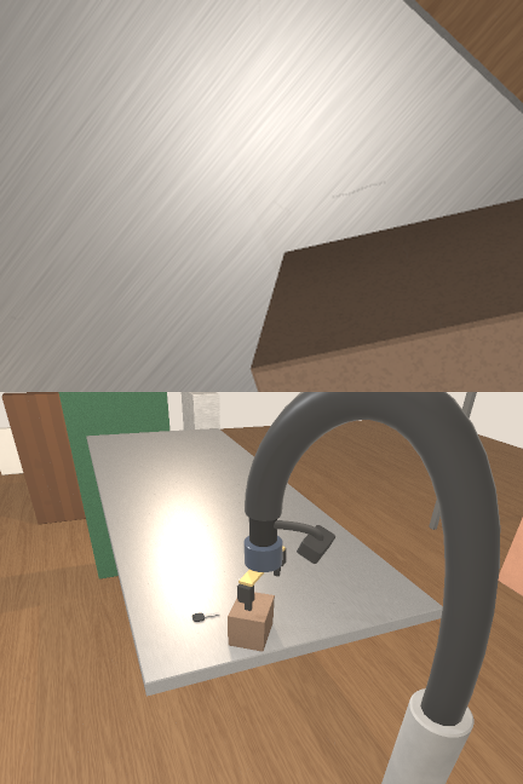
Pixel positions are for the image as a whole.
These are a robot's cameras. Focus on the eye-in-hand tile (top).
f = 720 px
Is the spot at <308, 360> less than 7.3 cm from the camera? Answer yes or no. No.
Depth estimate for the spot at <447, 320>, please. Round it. ~13 cm.
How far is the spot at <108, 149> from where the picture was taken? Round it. ~20 cm.
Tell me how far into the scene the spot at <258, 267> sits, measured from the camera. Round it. ~20 cm.
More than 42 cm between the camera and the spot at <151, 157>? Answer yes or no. No.
